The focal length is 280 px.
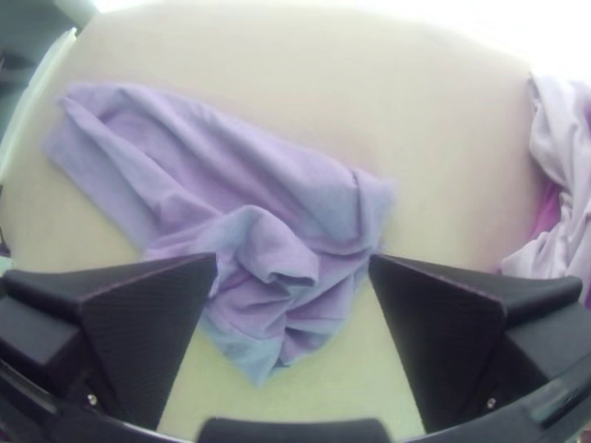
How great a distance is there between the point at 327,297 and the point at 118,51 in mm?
538

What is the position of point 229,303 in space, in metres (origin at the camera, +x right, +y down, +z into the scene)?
(-0.043, 0.055, 0.178)

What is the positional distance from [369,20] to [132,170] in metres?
0.304

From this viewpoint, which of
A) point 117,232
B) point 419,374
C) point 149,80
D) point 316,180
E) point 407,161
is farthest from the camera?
point 149,80

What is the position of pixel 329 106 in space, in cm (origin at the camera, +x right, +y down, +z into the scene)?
(3.1, -10.4, 23.9)

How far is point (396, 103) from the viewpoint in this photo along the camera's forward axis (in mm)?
222

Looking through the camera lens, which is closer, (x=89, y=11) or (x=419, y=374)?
(x=419, y=374)

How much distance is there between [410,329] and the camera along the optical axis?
8.3cm

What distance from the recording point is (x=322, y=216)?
0.182 meters

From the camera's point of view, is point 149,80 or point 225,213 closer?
point 225,213

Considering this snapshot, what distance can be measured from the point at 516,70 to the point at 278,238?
28.5 centimetres

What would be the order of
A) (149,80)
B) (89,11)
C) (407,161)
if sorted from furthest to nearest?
1. (89,11)
2. (149,80)
3. (407,161)

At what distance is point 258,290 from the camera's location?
0.579 ft

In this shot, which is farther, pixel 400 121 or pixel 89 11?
pixel 89 11

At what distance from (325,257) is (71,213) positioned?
37.8 cm

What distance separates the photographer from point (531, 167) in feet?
0.584

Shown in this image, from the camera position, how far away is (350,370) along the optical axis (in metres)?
0.197

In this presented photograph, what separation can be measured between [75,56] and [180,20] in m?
0.409

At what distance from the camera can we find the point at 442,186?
0.661ft

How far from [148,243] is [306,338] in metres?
0.185

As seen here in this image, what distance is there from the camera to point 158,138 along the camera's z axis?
0.888 ft

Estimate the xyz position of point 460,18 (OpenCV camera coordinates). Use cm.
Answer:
(19.0, -22.2, 21.4)

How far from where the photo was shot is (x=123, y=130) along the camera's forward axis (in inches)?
11.91
